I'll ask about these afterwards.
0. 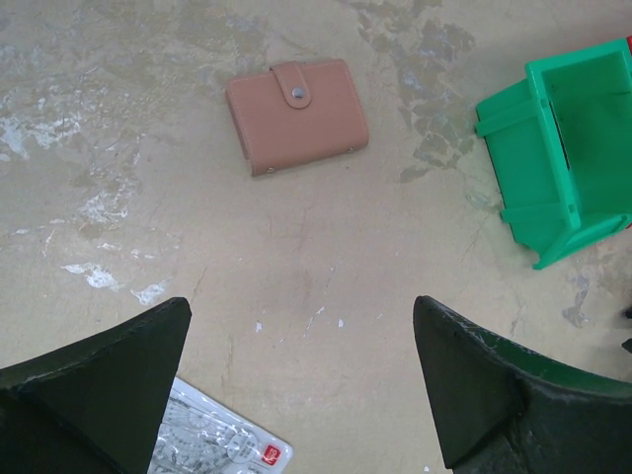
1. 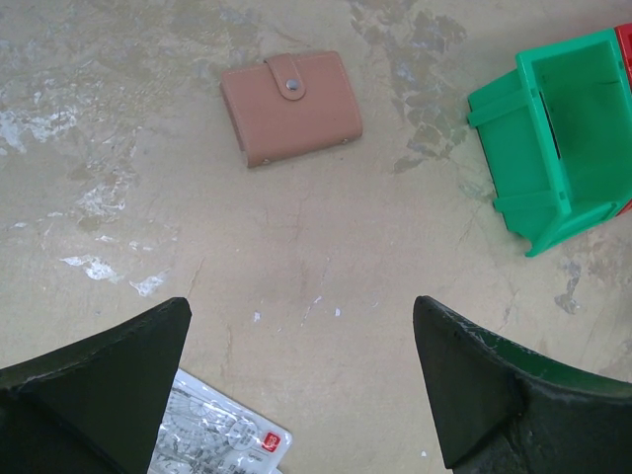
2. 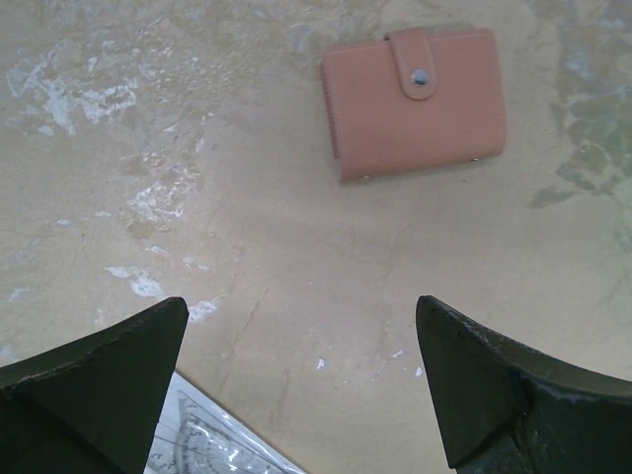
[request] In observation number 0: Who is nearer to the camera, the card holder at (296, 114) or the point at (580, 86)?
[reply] the card holder at (296, 114)
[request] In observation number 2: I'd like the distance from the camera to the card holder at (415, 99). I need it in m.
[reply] around 0.219 m
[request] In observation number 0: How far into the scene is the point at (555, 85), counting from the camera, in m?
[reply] around 0.367 m
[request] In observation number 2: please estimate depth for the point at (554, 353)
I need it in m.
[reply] around 0.285 m
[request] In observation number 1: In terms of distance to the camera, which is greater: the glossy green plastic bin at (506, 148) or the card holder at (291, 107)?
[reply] the glossy green plastic bin
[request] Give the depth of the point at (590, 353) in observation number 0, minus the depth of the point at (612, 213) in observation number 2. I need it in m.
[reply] 0.145 m
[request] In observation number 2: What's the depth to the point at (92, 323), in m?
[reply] around 0.237 m
